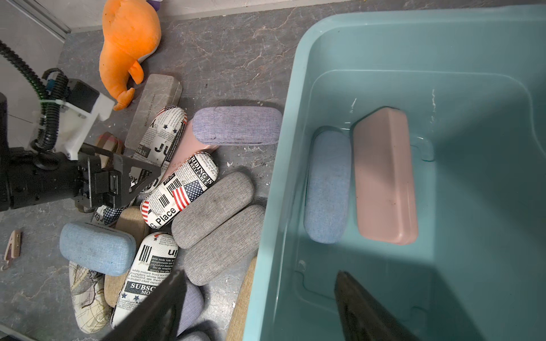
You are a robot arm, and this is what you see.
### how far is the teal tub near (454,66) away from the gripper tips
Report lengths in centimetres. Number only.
25.2

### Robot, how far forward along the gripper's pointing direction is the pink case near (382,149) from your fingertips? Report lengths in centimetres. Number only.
16.6

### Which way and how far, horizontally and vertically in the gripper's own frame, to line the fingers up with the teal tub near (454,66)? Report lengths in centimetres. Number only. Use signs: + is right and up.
[18.4, 8.9]

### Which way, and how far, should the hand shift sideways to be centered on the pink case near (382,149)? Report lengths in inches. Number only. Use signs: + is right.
5.9

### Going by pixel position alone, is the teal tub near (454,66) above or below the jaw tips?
above

